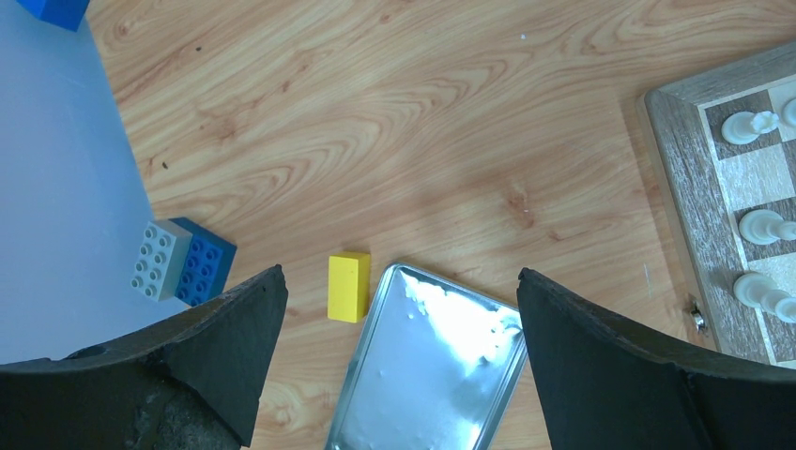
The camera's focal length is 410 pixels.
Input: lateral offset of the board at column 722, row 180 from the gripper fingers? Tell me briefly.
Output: 7.2 inches to the right or so.
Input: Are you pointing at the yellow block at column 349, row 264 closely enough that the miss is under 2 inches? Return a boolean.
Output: False
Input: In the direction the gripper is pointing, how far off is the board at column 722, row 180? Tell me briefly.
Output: 3.4 inches or so.
